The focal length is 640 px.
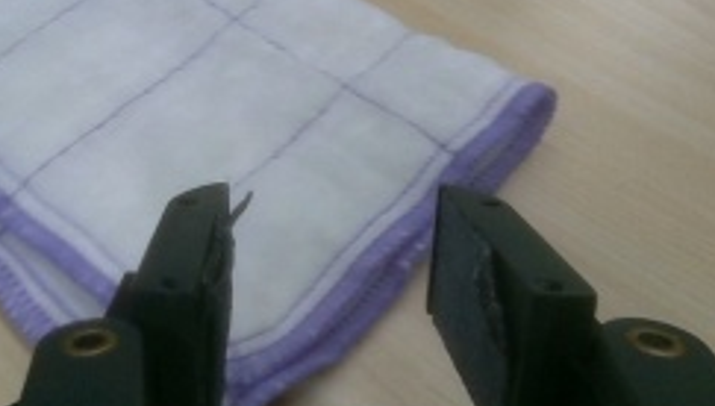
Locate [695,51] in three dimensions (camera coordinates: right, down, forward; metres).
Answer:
(0.109, -0.050, 0.223)

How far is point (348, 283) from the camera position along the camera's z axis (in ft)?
0.53

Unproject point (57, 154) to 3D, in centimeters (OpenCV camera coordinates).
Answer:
(-8.9, -1.4, 17.9)

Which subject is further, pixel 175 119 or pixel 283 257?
pixel 175 119

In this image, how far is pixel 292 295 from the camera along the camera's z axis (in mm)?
161

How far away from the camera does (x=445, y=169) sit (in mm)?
178

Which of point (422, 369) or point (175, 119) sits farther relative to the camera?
point (175, 119)

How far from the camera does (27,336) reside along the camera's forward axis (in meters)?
0.15

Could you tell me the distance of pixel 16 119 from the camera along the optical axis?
184 mm

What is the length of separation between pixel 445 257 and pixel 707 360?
0.124 feet

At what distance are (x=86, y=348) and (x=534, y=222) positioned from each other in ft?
0.46

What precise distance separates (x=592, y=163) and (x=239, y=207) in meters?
0.10

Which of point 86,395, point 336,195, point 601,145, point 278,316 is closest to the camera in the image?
point 86,395

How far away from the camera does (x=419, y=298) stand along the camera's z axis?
168mm

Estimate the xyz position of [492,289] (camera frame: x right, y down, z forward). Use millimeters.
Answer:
(17, 11, 83)

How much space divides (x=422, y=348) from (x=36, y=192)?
11.4 centimetres

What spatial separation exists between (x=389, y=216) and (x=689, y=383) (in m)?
0.11

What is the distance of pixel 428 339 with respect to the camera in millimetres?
163

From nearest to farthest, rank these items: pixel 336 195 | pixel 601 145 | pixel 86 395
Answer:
pixel 86 395 < pixel 336 195 < pixel 601 145

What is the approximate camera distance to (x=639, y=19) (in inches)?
9.02

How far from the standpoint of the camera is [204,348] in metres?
0.07

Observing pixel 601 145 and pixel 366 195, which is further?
pixel 601 145
